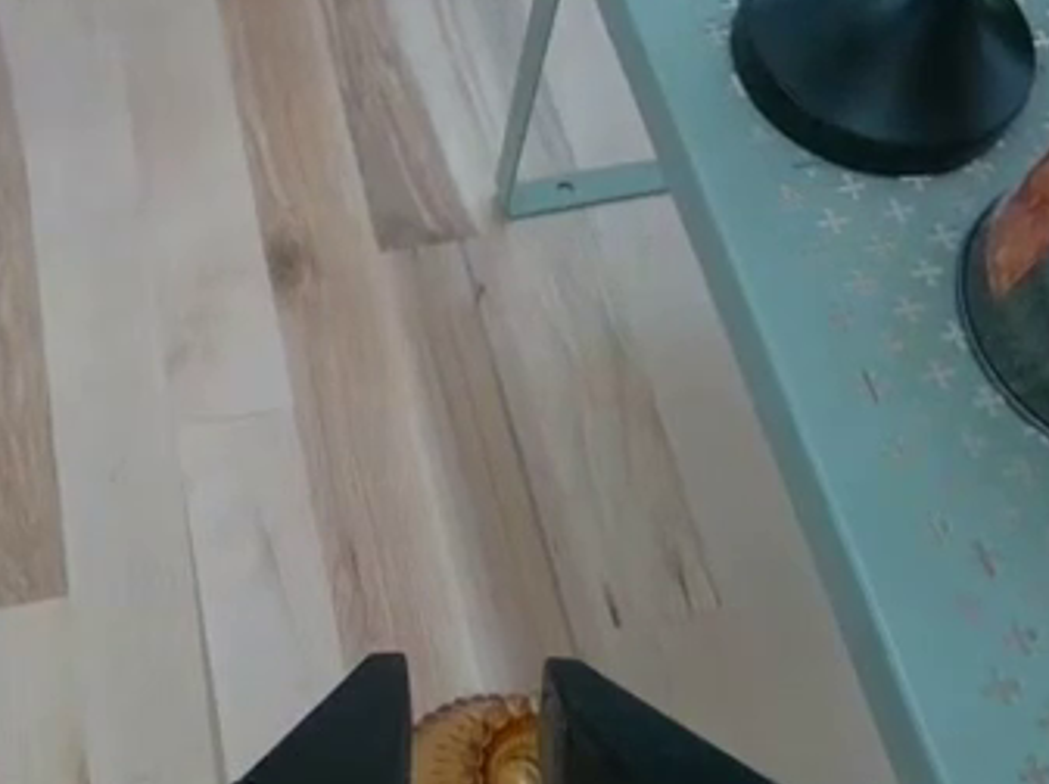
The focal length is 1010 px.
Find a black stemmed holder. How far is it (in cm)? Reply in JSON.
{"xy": [882, 42], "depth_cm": 21.7}
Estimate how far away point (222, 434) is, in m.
0.366
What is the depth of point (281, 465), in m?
0.362
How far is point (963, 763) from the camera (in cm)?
18.0
